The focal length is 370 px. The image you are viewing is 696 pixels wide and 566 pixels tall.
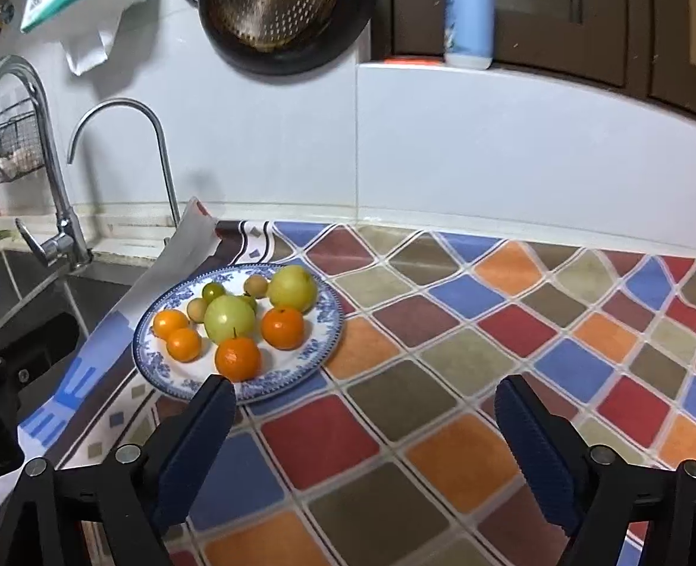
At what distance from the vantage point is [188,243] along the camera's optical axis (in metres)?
0.449

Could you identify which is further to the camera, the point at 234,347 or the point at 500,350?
the point at 500,350

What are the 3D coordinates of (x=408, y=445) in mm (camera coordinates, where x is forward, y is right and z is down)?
(248, 43, 119)

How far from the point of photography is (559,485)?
0.065 metres

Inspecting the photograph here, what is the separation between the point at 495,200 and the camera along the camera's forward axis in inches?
16.89

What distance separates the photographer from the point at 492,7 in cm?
31.3

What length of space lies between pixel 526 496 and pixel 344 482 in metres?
0.127

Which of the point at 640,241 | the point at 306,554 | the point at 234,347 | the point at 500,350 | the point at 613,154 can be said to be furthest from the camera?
the point at 640,241

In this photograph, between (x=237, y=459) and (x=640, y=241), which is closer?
(x=237, y=459)

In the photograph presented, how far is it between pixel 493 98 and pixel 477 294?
0.762 feet

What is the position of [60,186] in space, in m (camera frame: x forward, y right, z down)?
(0.457, -0.483, -0.155)

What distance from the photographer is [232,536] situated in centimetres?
18.6

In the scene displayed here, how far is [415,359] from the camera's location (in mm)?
323

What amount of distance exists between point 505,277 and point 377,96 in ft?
0.886

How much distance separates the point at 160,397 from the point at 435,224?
37.2 centimetres

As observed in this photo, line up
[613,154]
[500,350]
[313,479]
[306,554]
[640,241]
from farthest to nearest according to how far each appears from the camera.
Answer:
[640,241], [613,154], [500,350], [313,479], [306,554]

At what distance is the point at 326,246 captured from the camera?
476 mm

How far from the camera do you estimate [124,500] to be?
2.17 inches

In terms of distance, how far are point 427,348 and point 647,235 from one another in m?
0.377

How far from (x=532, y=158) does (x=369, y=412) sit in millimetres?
347

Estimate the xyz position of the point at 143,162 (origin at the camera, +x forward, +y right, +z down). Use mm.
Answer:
(508, -335, -193)

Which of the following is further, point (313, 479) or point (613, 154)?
point (613, 154)

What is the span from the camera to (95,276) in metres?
0.504
